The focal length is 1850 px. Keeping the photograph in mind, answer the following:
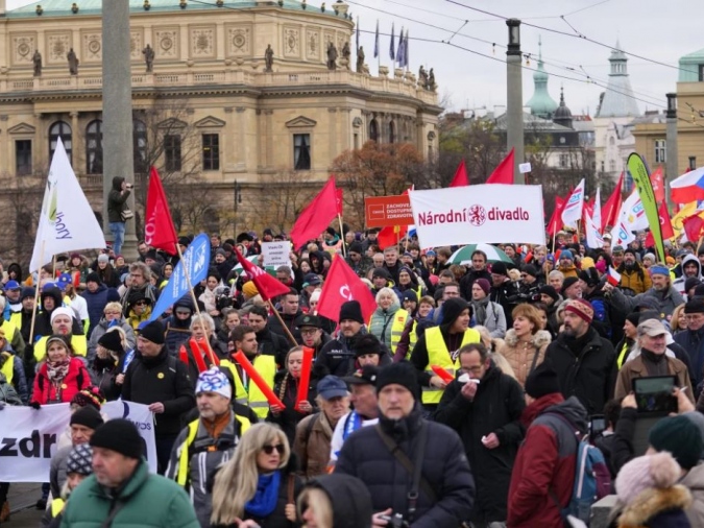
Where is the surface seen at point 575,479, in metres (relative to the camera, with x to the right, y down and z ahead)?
(1.10, 1.06, 9.10)

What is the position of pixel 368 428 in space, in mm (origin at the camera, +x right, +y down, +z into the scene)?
(75, 738, 8315)

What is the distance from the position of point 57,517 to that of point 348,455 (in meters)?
1.59

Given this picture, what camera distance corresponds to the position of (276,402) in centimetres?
1160

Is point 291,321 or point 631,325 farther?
point 291,321

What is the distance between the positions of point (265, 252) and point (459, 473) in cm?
1574

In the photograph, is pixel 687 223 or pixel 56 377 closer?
pixel 56 377

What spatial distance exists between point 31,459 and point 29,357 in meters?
2.48

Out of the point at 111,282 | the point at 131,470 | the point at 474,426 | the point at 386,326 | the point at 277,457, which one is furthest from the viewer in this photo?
the point at 111,282

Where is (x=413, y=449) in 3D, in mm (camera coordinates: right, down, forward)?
(273, 823, 8225)

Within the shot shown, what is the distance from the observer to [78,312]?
61.2 feet

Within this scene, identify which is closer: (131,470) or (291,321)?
(131,470)

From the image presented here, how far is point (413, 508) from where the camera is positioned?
26.8ft

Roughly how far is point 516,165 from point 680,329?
13.3 metres

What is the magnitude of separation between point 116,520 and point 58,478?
8.86 ft

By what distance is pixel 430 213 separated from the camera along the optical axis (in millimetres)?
20113

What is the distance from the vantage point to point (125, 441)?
7403 millimetres

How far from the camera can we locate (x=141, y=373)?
41.3 ft

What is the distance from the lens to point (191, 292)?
13.6 metres

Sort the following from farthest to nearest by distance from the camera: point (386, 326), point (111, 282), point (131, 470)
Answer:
point (111, 282), point (386, 326), point (131, 470)

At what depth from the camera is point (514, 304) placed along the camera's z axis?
17.5 m

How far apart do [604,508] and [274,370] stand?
4.10 meters

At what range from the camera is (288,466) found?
353 inches
